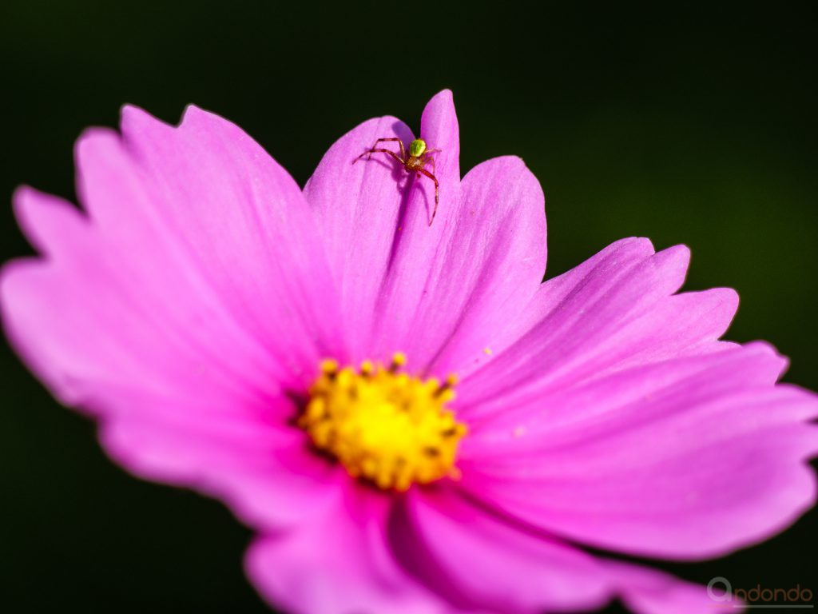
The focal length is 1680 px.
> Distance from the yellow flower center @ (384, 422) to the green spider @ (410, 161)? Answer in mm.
approximately 30 mm
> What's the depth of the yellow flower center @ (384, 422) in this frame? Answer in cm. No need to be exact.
approximately 16 cm
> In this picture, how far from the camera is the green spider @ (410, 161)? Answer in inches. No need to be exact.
approximately 7 in
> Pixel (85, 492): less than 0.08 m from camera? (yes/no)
no
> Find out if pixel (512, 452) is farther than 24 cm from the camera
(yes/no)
no
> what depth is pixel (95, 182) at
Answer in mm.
approximately 141 mm
